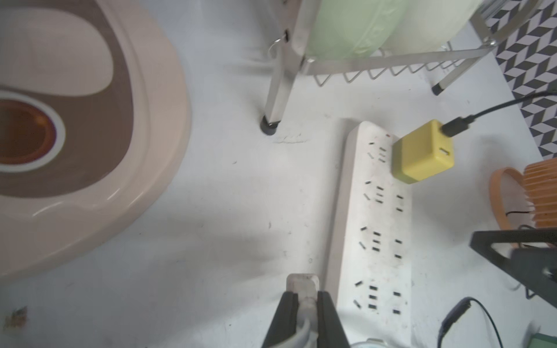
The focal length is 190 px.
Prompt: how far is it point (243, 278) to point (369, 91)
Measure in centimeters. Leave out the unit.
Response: 26.8

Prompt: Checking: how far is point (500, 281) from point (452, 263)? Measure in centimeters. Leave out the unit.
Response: 9.8

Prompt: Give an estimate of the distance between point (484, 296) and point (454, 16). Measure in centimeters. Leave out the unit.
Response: 29.5

